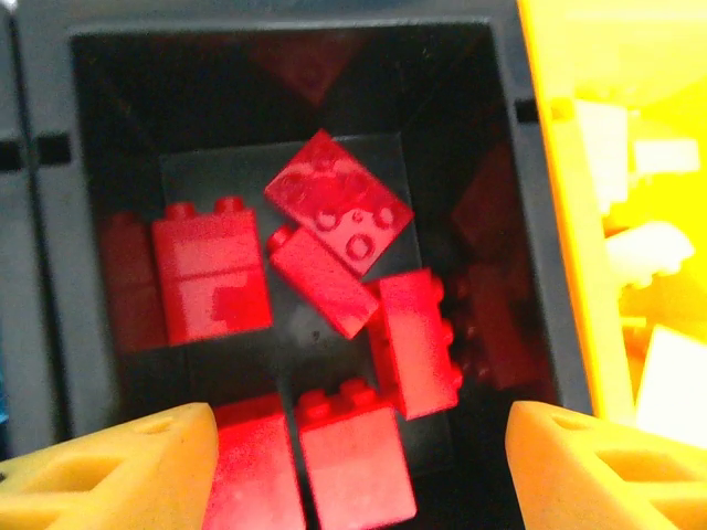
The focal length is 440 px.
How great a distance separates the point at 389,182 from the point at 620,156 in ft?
0.30

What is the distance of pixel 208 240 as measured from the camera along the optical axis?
0.450 feet

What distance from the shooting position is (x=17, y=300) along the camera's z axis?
0.284 ft

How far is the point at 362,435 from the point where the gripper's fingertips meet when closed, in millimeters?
53

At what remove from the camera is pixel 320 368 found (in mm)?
172

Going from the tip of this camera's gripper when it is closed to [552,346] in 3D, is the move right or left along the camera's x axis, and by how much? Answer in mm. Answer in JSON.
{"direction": "right", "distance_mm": 50}

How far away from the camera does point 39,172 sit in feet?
0.29

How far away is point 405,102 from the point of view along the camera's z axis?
0.16 m

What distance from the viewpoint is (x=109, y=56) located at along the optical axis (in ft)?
0.33

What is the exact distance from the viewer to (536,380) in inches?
4.69

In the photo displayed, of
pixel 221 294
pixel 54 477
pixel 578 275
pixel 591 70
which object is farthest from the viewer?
pixel 591 70

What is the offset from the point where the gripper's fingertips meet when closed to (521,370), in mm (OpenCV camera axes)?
(47, -4, 31)

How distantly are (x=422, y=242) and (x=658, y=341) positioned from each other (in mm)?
87

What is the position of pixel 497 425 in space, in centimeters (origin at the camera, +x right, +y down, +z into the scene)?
(4.8, 5.4, 14.6)

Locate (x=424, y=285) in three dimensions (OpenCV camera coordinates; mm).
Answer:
(24, 7, 150)

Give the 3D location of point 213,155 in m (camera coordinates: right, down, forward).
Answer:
(-0.055, -0.043, 0.169)

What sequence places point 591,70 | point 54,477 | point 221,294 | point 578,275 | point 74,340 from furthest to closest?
point 591,70, point 221,294, point 578,275, point 74,340, point 54,477

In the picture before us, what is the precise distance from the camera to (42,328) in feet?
0.29

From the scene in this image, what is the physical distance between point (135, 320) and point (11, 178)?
0.04m

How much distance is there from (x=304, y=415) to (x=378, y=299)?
4.6 centimetres

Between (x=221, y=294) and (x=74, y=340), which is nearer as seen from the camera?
(x=74, y=340)

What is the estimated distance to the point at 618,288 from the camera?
0.17 meters

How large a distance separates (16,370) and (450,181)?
0.427ft

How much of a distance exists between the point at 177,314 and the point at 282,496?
6.5cm

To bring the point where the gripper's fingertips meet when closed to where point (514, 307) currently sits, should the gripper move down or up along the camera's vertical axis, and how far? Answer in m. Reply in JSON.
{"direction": "up", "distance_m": 0.022}

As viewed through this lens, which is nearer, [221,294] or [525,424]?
[525,424]

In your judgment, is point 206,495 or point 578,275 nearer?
point 206,495
